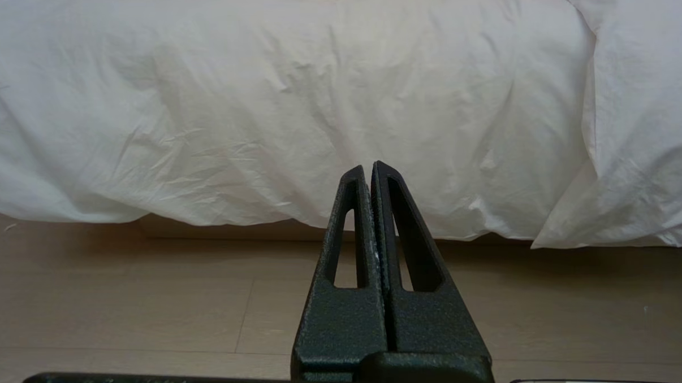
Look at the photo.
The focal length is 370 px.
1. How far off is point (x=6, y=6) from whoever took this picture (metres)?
0.686
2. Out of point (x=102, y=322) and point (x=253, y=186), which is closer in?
point (x=253, y=186)
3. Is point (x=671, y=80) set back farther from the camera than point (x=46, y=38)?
no
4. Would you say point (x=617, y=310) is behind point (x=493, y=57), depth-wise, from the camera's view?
yes
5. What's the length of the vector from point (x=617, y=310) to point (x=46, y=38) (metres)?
1.300
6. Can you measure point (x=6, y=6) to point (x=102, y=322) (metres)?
0.666
